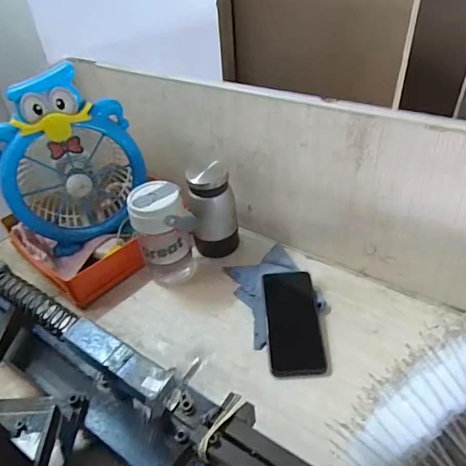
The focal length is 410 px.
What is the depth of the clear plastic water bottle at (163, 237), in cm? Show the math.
Edge pixels: (147, 181), (182, 282)
Actual size parallel to the image plane ≈ 17.0 cm
Size in pixels = √((182 − 147)² + (282 − 181)²) = 107 px
Depth = focal length × actual size ÷ size in pixels = 410 × 17.0 ÷ 107 = 65.1 cm
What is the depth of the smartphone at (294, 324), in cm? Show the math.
Edge pixels: (290, 272), (299, 376)
Actual size parallel to the image plane ≈ 14.9 cm
Size in pixels = √((299 − 290)² + (376 − 272)²) = 104 px
Depth = focal length × actual size ÷ size in pixels = 410 × 14.9 ÷ 104 = 58.7 cm
